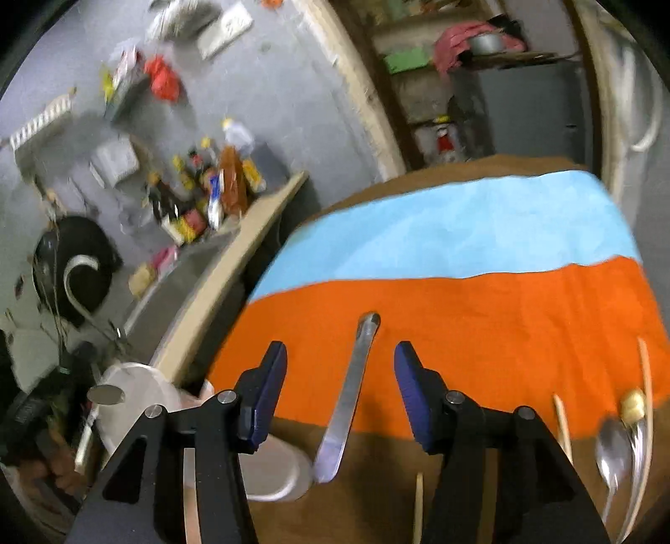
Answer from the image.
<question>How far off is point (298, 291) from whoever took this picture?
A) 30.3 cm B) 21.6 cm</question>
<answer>A)</answer>
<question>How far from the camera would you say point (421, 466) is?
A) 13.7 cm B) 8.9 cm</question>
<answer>A)</answer>
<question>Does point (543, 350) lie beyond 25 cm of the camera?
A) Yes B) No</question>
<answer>B)</answer>
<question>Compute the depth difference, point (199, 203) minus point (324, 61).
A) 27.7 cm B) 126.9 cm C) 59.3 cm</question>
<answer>A)</answer>
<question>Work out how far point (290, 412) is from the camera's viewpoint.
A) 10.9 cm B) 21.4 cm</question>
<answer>B)</answer>
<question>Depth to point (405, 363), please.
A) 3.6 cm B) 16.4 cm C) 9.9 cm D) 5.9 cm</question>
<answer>C)</answer>
